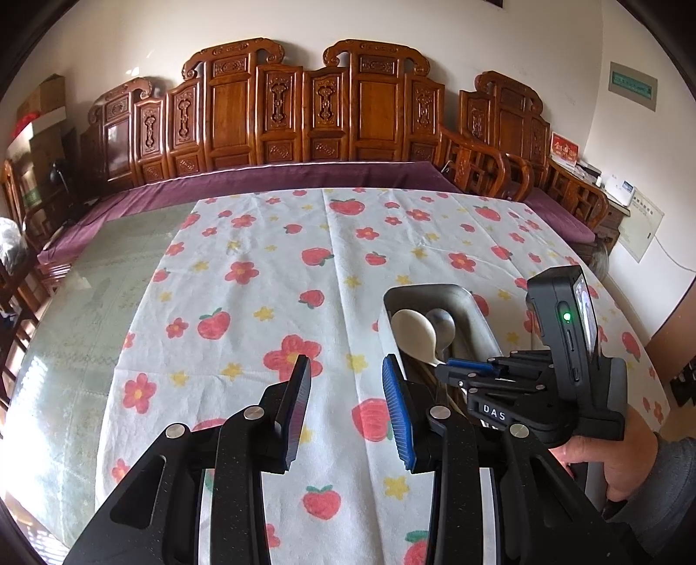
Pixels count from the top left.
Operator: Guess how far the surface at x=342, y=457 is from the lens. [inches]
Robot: Roughly 9.0in from the viewpoint.
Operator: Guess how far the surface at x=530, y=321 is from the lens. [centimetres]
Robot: Somewhere near 36.4cm.
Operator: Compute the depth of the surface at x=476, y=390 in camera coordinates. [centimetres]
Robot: 17.7cm from the camera.
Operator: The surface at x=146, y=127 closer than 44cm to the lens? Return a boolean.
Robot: False
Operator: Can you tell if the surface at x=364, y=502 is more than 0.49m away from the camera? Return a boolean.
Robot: False
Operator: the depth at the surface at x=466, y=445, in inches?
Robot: It's about 2.3in away.
